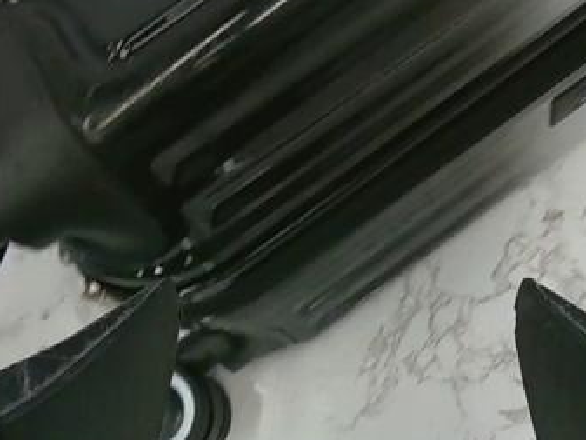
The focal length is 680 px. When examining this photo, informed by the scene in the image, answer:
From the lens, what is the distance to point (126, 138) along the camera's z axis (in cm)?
22.2

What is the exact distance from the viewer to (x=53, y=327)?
0.47 m

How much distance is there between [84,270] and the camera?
27.4 centimetres

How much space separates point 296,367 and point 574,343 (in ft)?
1.01

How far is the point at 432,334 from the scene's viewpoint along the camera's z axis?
38.8 centimetres

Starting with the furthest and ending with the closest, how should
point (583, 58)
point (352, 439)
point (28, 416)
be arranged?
point (352, 439)
point (583, 58)
point (28, 416)

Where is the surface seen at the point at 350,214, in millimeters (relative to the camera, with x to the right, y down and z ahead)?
(26, -2, 300)

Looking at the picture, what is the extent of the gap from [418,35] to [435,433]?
22.0 cm

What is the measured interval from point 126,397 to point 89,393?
16 mm

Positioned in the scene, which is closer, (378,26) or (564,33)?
(378,26)

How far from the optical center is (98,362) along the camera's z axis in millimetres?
108

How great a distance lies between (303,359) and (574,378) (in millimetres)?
307

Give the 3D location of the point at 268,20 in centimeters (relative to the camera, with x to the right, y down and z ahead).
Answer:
(-0.8, -6.5, 22.2)

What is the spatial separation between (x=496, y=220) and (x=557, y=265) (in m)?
0.04

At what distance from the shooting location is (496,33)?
0.27 m

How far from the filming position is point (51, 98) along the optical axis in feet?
0.73

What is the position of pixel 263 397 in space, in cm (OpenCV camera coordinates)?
(-1.7, 10.4, 40.4)

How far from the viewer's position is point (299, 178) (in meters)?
0.27

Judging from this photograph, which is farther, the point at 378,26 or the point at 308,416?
the point at 308,416

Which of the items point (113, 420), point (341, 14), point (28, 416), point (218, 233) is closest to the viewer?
point (28, 416)

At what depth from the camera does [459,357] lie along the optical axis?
0.38 metres

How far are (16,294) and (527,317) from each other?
42.6 cm
